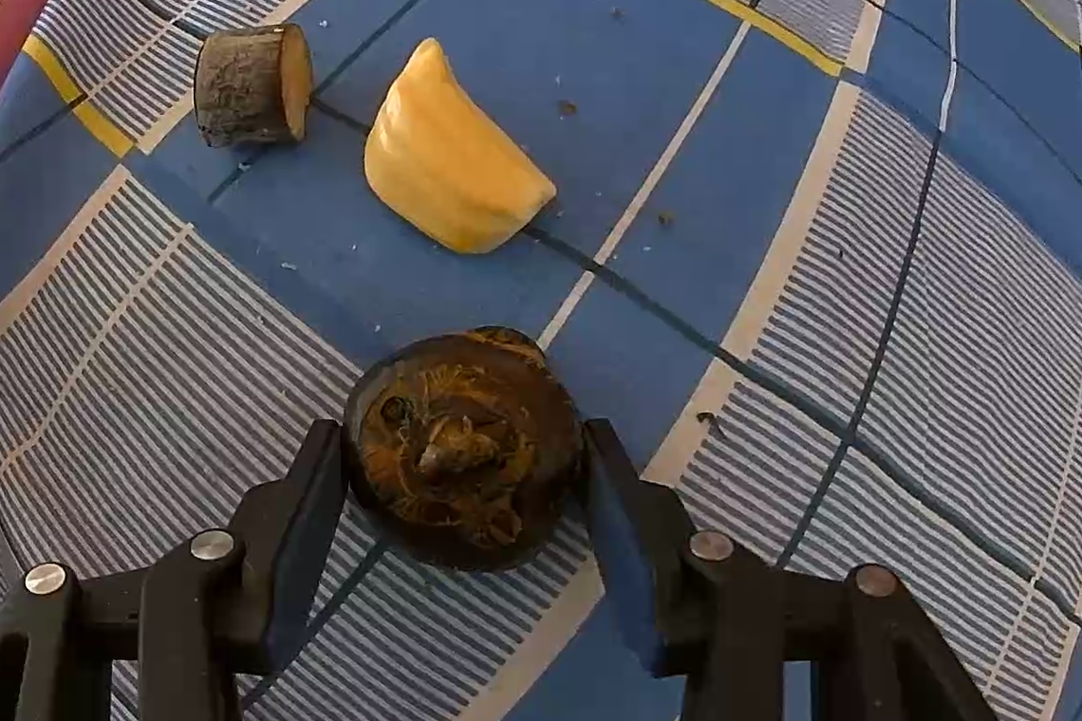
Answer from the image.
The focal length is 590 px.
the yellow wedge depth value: 0.125 m
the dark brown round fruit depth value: 0.098 m
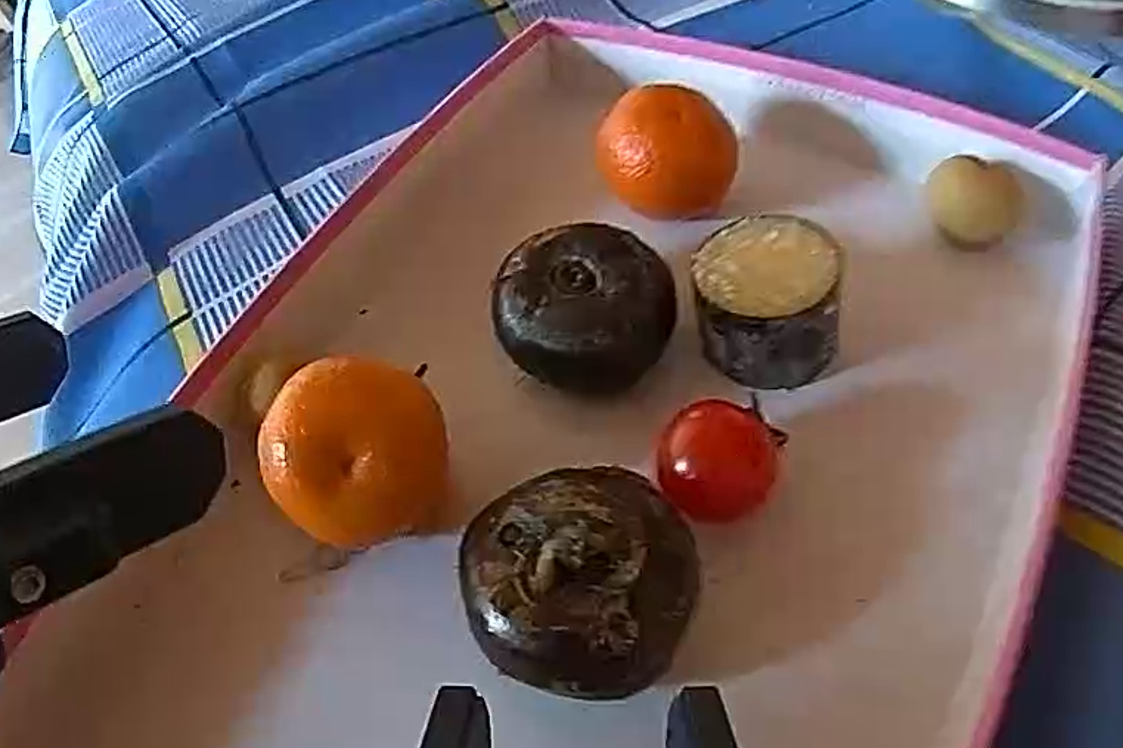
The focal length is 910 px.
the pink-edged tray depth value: 0.177 m
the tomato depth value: 0.185 m
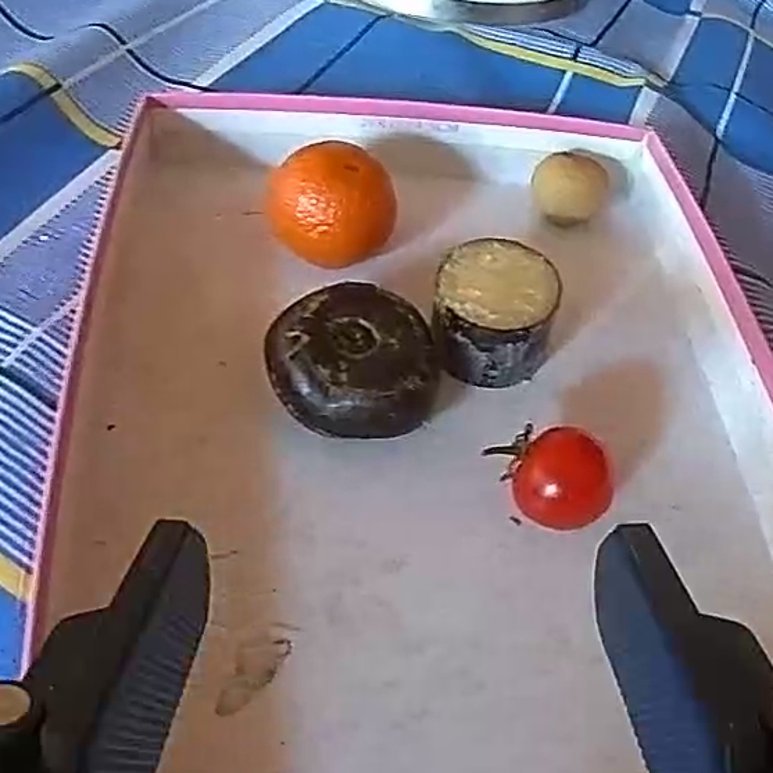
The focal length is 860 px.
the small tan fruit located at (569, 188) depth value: 0.290 m
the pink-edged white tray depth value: 0.257 m
